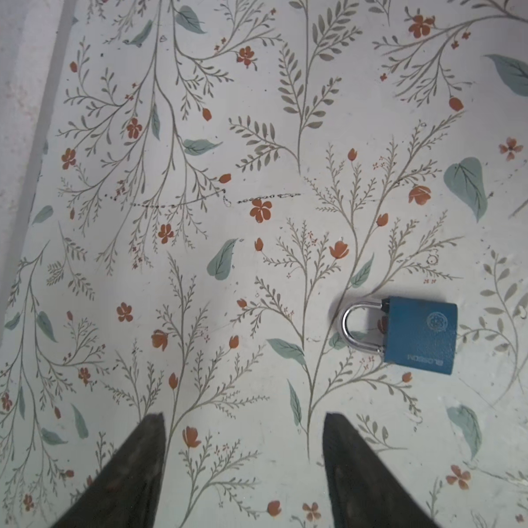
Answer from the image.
[request] Should the camera pan right to bring the blue padlock to the centre of the shot?
[reply] Yes.
[request] To move the blue padlock farther from the frame's centre, would a right or left pan of the camera help?
[reply] Left.
